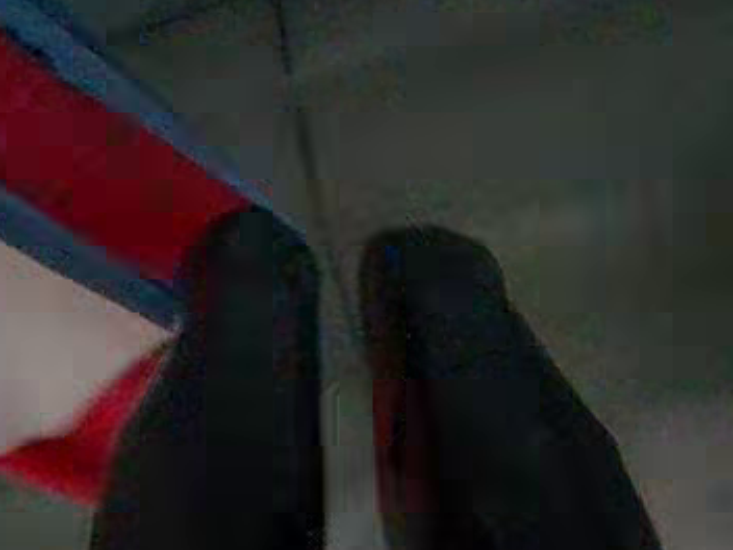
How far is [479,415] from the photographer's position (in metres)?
0.067

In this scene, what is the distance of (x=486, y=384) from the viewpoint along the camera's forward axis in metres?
0.069

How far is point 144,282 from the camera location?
104 mm

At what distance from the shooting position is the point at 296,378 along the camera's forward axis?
0.232 ft

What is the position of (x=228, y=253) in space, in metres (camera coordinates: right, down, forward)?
(-0.014, -0.002, 0.086)

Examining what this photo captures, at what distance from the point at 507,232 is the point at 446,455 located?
1.582 feet

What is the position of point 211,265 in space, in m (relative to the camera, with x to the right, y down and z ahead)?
(-0.016, -0.001, 0.084)

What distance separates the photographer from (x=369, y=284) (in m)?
0.088

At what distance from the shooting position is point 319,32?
72.8cm

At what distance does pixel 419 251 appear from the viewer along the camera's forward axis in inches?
3.47

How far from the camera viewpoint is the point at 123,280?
4.08 inches

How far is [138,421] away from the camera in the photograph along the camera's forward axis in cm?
6.8

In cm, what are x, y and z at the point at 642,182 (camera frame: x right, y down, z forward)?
(16.5, -5.7, 52.7)
